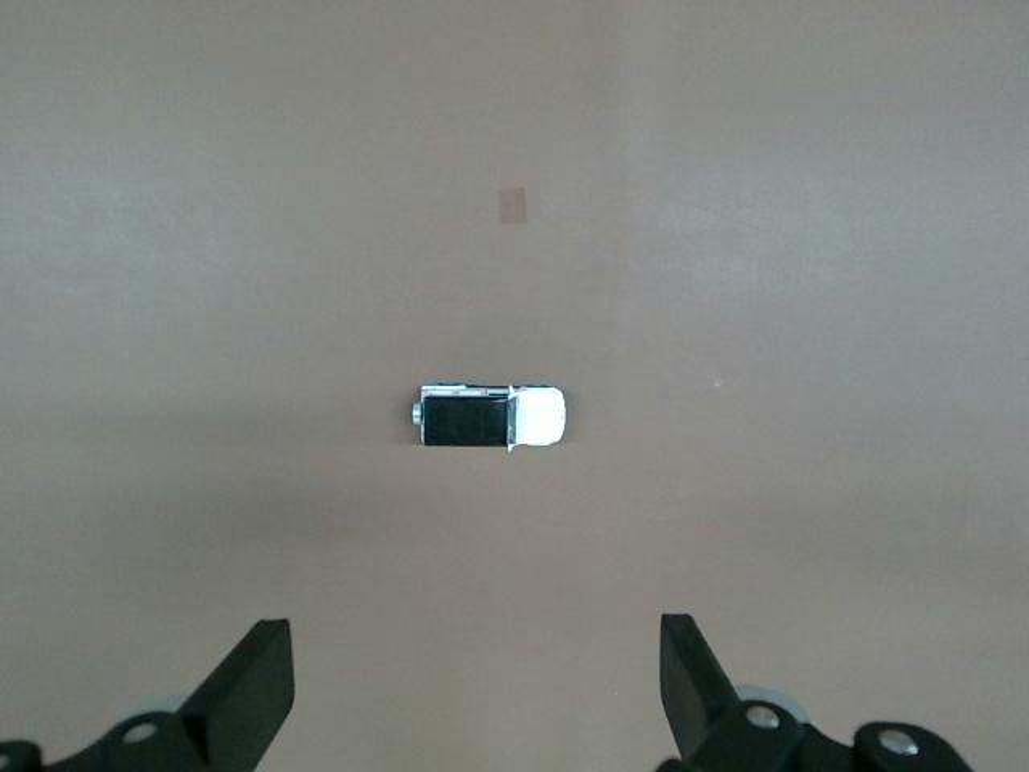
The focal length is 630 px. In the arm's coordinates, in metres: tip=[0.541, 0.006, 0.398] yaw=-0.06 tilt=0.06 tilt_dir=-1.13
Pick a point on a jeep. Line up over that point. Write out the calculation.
Jeep: pixel (491, 418)
Going straight down, the gripper lands at: (494, 406)
Gap right in the image ≈ -0.002 m
Gap up in the image ≈ -0.010 m
Image right, in the arm's axes = (cos(yaw), sin(yaw)) = (cos(-0.06), sin(-0.06)) = (0.998, -0.060)
Image up, in the arm's axes = (-sin(yaw), cos(yaw)) = (0.060, 0.998)
Move = gap right * image right + gap up * image up = -0.002 * (0.998, -0.060) + (-0.010) * (0.060, 0.998) = (-0.003, -0.010) m
Goal = tip + move = (0.541, 0.006) + (-0.003, -0.010) = (0.538, -0.004) m
Distance to move = sqrt((-0.003)^2 + (-0.010)^2) = 0.010 m
Lined up already (within 0.02 m)? 0.010 < 0.02, so yes
